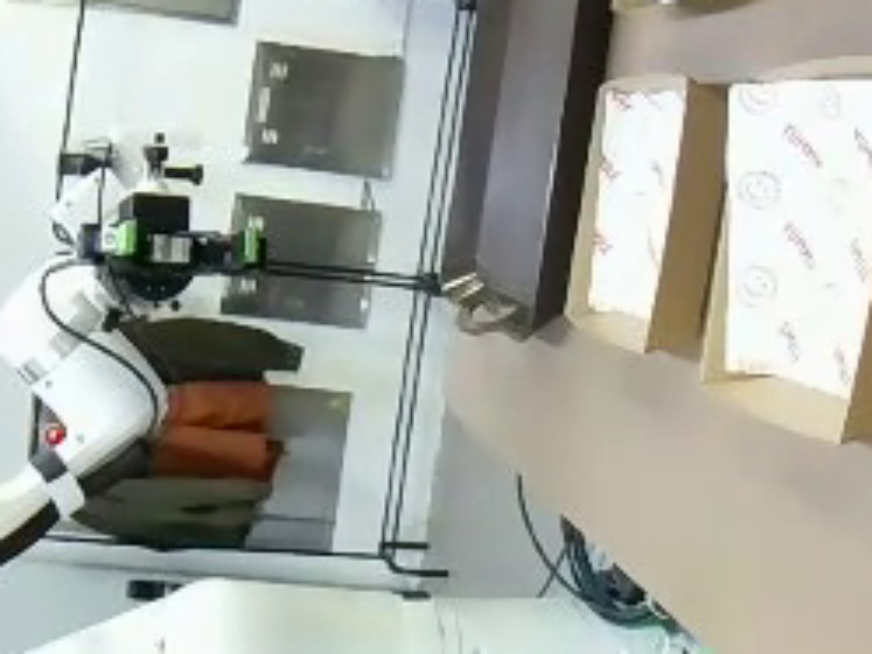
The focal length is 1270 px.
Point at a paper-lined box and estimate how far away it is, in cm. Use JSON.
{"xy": [660, 127], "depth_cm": 65.1}
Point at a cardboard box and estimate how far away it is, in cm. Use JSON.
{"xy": [667, 327], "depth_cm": 64.9}
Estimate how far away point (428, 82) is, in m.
4.394
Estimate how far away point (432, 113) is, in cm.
441.7
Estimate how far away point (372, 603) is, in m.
1.028
